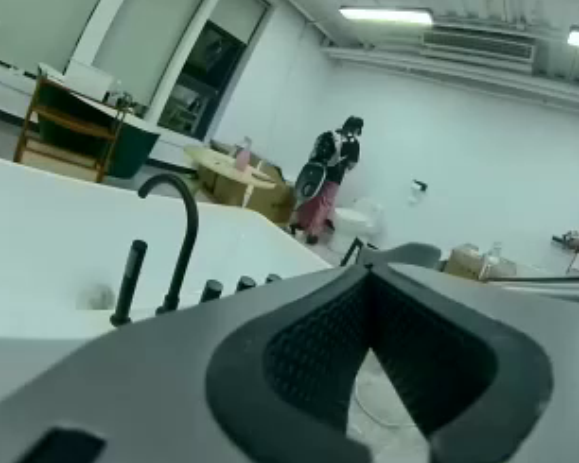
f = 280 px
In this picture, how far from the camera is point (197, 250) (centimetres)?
I'd estimate 139.2 centimetres.
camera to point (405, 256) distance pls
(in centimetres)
I'd say 139.2 centimetres.
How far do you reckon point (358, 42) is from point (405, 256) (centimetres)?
363.0 centimetres
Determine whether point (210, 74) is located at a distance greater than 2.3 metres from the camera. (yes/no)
Yes.
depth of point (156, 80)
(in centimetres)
Estimated at 284.4 centimetres.
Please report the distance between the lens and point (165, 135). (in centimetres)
The depth is 318.3 centimetres.
